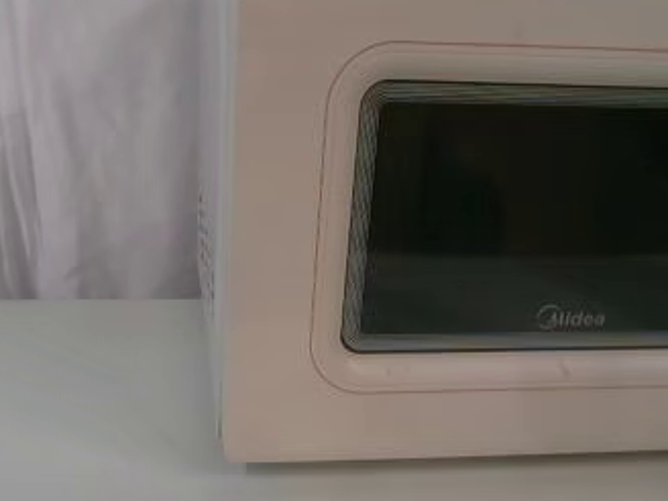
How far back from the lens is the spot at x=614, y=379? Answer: 407 mm
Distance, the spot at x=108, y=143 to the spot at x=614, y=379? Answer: 420 mm
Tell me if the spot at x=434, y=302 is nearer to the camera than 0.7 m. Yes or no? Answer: yes
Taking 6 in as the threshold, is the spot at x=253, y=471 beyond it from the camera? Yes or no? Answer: yes
